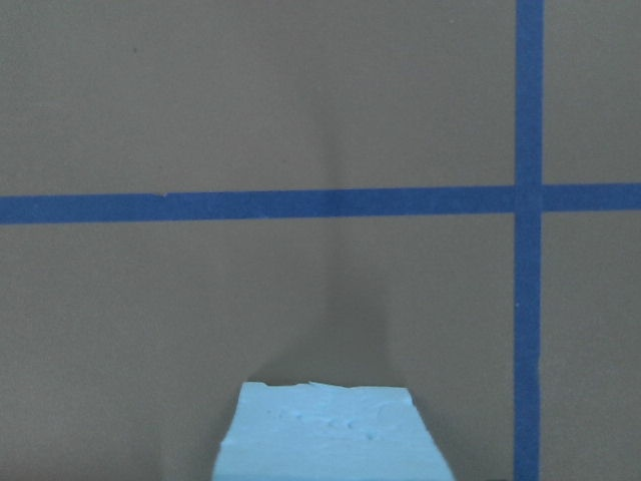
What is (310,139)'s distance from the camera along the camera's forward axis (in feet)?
0.55

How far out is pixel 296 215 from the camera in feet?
0.56

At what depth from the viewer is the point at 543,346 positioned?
0.18 m

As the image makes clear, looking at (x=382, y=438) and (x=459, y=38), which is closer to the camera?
(x=382, y=438)

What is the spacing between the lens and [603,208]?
0.566 ft

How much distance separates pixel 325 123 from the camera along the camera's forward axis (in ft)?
0.55

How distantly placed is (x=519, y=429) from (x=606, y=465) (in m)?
0.04

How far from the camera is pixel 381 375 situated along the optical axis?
0.17 meters

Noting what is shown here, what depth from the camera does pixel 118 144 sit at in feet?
0.55

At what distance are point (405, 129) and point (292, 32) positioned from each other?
0.173ft

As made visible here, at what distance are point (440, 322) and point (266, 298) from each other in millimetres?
65

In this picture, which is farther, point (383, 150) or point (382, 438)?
point (383, 150)

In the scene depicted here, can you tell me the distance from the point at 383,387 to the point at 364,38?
5.04 inches

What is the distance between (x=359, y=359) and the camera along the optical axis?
0.573ft

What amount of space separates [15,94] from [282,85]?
9.5 cm

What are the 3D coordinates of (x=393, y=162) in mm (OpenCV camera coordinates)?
(26, -29, 170)

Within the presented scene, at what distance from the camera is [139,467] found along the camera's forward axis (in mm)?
176

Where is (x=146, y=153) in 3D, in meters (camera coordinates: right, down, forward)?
(-0.062, -0.032, 0.167)

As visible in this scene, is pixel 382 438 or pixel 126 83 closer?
pixel 382 438

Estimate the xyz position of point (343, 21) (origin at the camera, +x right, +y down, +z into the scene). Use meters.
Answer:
(0.008, -0.079, 0.165)
